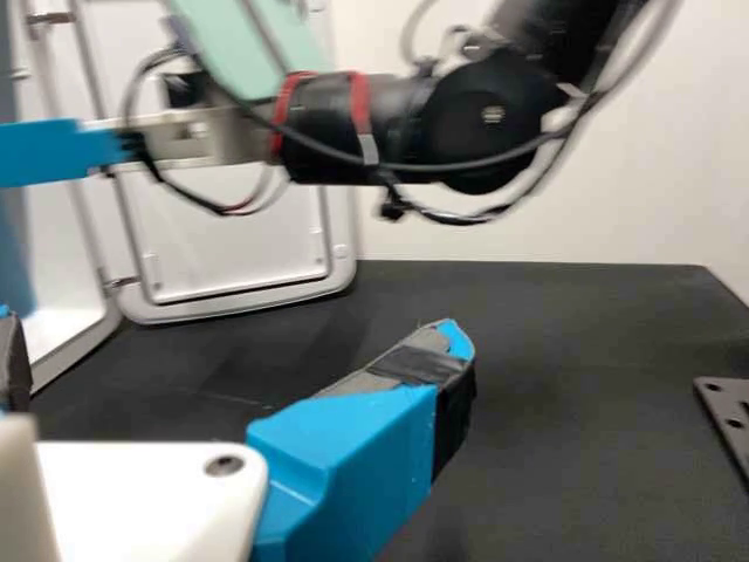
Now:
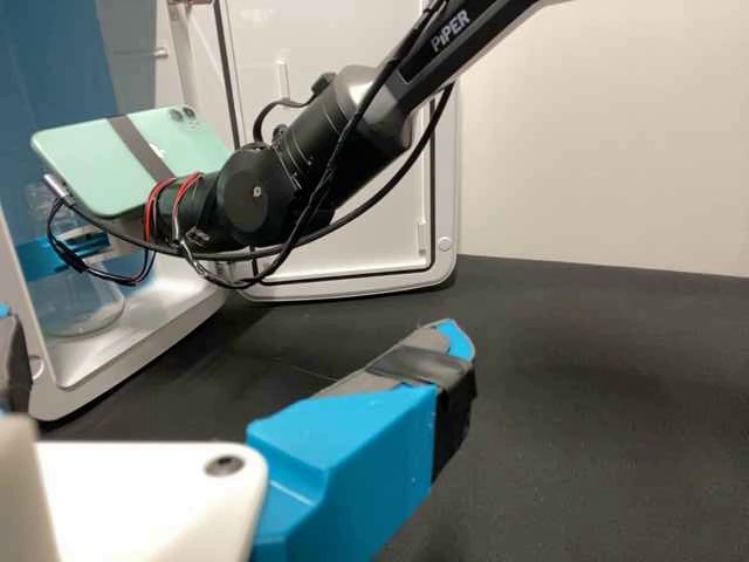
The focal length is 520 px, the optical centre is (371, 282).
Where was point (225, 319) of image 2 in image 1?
[117, 343]
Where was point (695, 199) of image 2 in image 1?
[568, 196]
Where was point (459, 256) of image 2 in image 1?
[358, 262]
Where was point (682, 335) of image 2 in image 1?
[556, 323]
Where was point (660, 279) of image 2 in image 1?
[543, 271]
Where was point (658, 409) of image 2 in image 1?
[526, 394]
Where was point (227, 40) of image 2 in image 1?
[92, 58]
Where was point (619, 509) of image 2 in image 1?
[481, 492]
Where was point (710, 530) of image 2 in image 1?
[560, 503]
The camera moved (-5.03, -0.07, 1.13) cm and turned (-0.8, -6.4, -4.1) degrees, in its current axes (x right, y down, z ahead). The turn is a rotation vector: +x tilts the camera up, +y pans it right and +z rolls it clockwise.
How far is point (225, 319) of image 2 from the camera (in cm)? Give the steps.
Same point in image 1: (117, 343)
Lens distortion: small
With the camera's turn undone = (117, 343) rotated by (0.8, 6.4, 4.1) degrees = (183, 318)
Shift in x = 183 - 225 = -42 px
Pixels from centre = 183 - 371 = -188 px
Depth = (focal length · move right - pixels from centre · move ahead) / shift = (520 · (-5.03) - (-188) · 1.13) / (-42) = (-2615.6 - (-212.44)) / (-42) = -2403.16 / (-42) = 57.2 cm
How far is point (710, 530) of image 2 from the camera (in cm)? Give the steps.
Same point in image 1: (560, 503)
Lens distortion: small
With the camera's turn undone = (560, 503) rotated by (0.8, 6.4, 4.1) degrees = (610, 520)
Shift in x = 610 - 710 = -100 px
Pixels from centre = 610 - 371 = 239 px
Depth = (focal length · move right - pixels from centre · move ahead) / shift = (520 · (-5.03) - 239 · 1.13) / (-100) = (-2615.6 - 270.07) / (-100) = -2885.67 / (-100) = 28.9 cm
